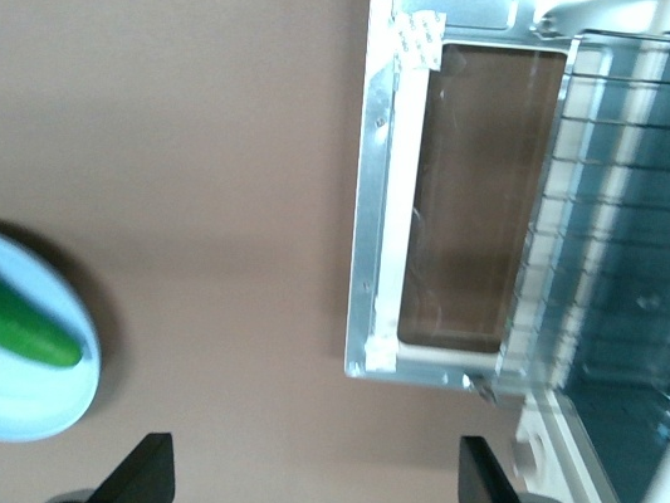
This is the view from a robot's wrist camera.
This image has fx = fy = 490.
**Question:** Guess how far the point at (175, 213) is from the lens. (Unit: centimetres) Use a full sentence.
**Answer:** Relative to the camera, the point at (175, 213) sits at a depth of 40 centimetres.

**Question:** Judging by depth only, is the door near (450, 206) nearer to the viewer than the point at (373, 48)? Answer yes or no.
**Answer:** No

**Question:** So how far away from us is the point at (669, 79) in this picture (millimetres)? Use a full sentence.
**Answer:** The point at (669, 79) sits 288 millimetres from the camera.

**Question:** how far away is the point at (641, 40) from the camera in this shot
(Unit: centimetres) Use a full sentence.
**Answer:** Measured from the camera, the point at (641, 40) is 28 centimetres away.

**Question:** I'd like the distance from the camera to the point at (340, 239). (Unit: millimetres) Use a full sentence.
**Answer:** The distance between the lens and the point at (340, 239) is 395 millimetres.

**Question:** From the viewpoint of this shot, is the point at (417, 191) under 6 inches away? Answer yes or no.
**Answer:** No

